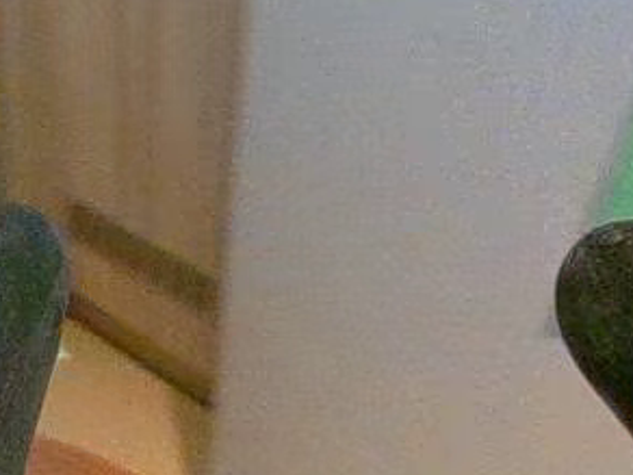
| point column 553, row 33 depth from viewpoint (inches) | 19.1 |
| point column 35, row 100 camera distance (inches) | 40.6 |
| estimated depth of point column 31, row 59 (inches) | 39.6 |
| point column 44, row 235 distance from lens (inches) | 3.8 |
| point column 174, row 274 camera depth (inches) | 39.5 |
| deeper of point column 61, row 155 and point column 1, row 361 | point column 61, row 155 |
